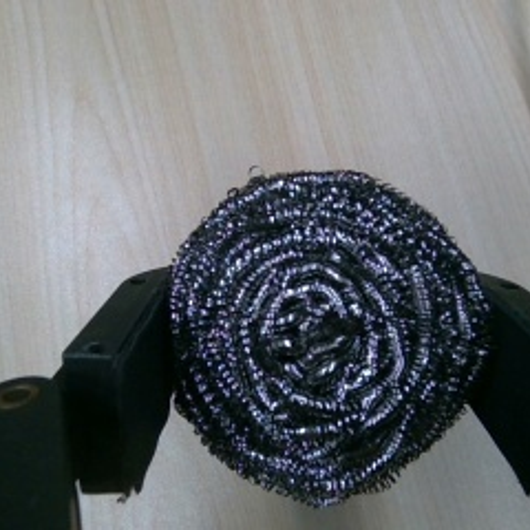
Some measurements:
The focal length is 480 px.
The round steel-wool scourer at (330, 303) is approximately 4.8 cm in width.
